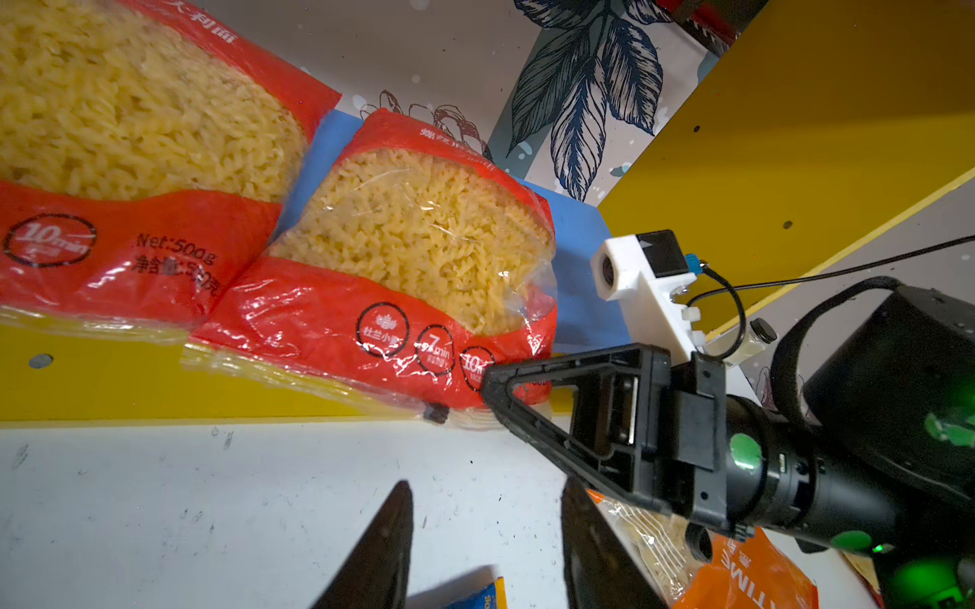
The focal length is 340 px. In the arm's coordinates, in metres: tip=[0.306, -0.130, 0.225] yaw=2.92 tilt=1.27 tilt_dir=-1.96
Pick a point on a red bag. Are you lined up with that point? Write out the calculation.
Red bag: at (130, 267)
Spot straight below the gripper: (339, 580)
Gap right in the image ≈ -0.125 m
Gap up in the image ≈ 0.065 m
Image right, in the arm's axes = (cos(yaw), sin(yaw)) = (cos(2.92), sin(2.92)) = (-0.976, 0.220)
Image up, in the arm's axes = (-sin(yaw), cos(yaw)) = (-0.220, -0.976)
Move = gap right × image right + gap up × image up = -0.125 × (-0.976, 0.220) + 0.065 × (-0.220, -0.976) = (0.108, -0.091) m
Goal = tip + move = (0.306, -0.130) + (0.108, -0.091) = (0.414, -0.221) m
Distance to move = √(0.108² + (-0.091)²) = 0.141 m
Lined up (within 0.02 m)? 0.141 ≥ 0.02, so no
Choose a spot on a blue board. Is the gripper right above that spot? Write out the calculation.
Blue board: at (580, 223)
Spot straight below the gripper: (339, 580)
Gap right in the image ≈ 0.152 m
Gap up in the image ≈ 0.294 m
Image right, in the arm's axes = (cos(yaw), sin(yaw)) = (cos(2.92), sin(2.92)) = (-0.976, 0.220)
Image up, in the arm's axes = (-sin(yaw), cos(yaw)) = (-0.220, -0.976)
Move = gap right × image right + gap up × image up = 0.152 × (-0.976, 0.220) + 0.294 × (-0.220, -0.976) = (-0.213, -0.254) m
Goal = tip + move = (0.306, -0.130) + (-0.213, -0.254) = (0.093, -0.384) m
Distance to move = √((-0.213)² + (-0.254)²) = 0.331 m
Lined up (within 0.02 m)? 0.331 ≥ 0.02, so no
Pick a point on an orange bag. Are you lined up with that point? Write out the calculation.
Orange bag: at (749, 578)
Spot straight below the gripper: (339, 580)
Gap right in the image ≈ 0.385 m
Gap up in the image ≈ 0.014 m
Image right, in the arm's axes = (cos(yaw), sin(yaw)) = (cos(2.92), sin(2.92)) = (-0.976, 0.220)
Image up, in the arm's axes = (-sin(yaw), cos(yaw)) = (-0.220, -0.976)
Move = gap right × image right + gap up × image up = 0.385 × (-0.976, 0.220) + 0.014 × (-0.220, -0.976) = (-0.379, 0.071) m
Goal = tip + move = (0.306, -0.130) + (-0.379, 0.071) = (-0.073, -0.059) m
Distance to move = √((-0.379)² + 0.071²) = 0.386 m
Lined up (within 0.02 m)? 0.386 ≥ 0.02, so no
